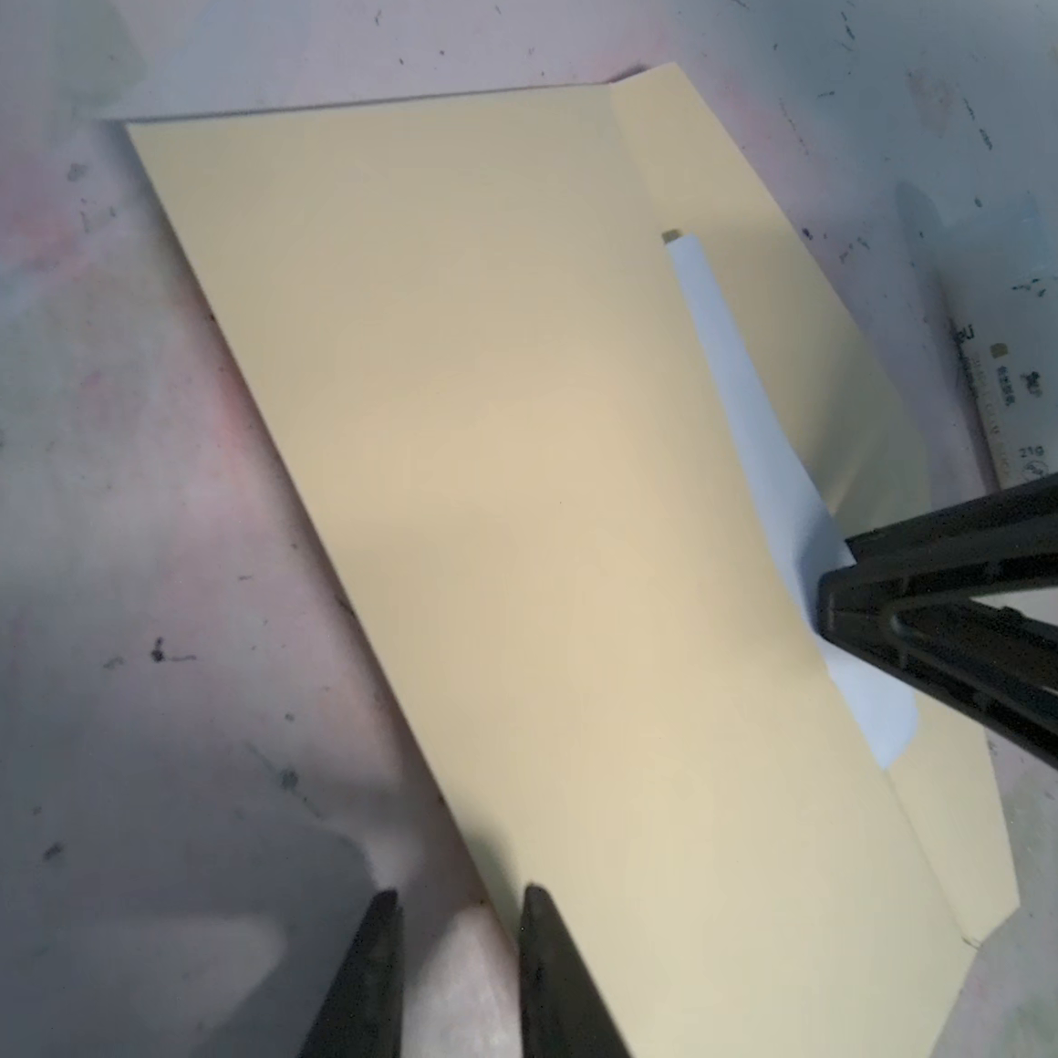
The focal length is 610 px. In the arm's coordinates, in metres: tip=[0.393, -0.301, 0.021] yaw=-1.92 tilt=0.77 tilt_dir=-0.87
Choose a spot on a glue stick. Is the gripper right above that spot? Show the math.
Glue stick: at (1016, 370)
Going straight down, the gripper lands at: (426, 899)
Offset right in the picture: about 0.182 m
Offset up in the picture: about 0.120 m
Picture right, in the arm's axes = (cos(yaw), sin(yaw)) = (cos(-1.92), sin(-1.92)) = (-0.342, -0.940)
Picture up, in the arm's axes = (-sin(yaw), cos(yaw)) = (0.940, -0.342)
Move = offset right * picture right + offset up * picture up = 0.182 * (-0.342, -0.940) + 0.120 * (0.940, -0.342) = (0.051, -0.212) m
Target = tip + move = (0.393, -0.301) + (0.051, -0.212) = (0.444, -0.513) m
Length of the move = sqrt(0.051^2 + (-0.212)^2) = 0.218 m
Lined up (within 0.02 m)? 0.218 >= 0.02, so no
